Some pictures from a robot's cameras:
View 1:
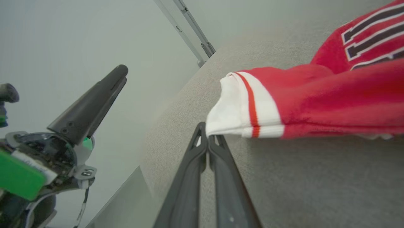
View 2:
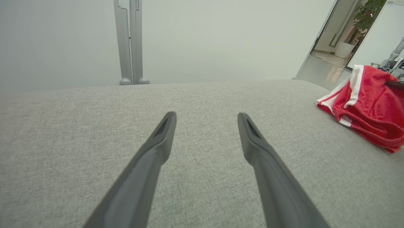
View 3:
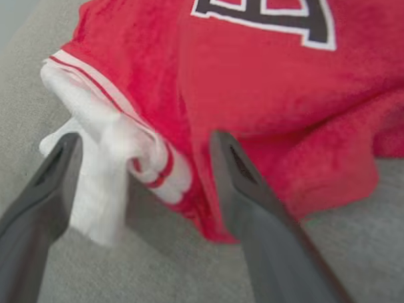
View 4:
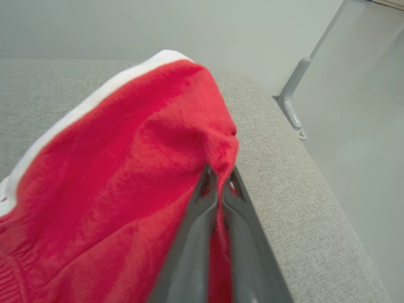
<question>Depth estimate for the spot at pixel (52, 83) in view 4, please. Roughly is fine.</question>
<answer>Approximately 23 cm</answer>
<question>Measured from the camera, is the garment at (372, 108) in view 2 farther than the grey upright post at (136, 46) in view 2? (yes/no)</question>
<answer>No</answer>
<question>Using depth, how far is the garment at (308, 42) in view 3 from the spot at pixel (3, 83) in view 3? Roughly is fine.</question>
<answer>Approximately 32 cm</answer>
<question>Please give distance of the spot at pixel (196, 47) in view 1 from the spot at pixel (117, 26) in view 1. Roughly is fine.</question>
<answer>Approximately 44 cm</answer>
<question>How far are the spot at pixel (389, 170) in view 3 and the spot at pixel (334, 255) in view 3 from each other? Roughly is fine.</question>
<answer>Approximately 3 cm</answer>
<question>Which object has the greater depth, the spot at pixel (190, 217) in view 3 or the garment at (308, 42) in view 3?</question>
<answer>The spot at pixel (190, 217) in view 3</answer>
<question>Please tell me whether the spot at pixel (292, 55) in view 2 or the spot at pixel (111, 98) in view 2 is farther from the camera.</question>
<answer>The spot at pixel (292, 55) in view 2</answer>
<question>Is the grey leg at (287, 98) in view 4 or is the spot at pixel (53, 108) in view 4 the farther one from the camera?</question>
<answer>The grey leg at (287, 98) in view 4</answer>
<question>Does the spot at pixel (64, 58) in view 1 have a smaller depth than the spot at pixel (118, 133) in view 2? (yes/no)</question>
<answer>No</answer>
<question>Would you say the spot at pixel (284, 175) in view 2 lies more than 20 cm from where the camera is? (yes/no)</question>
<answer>No</answer>
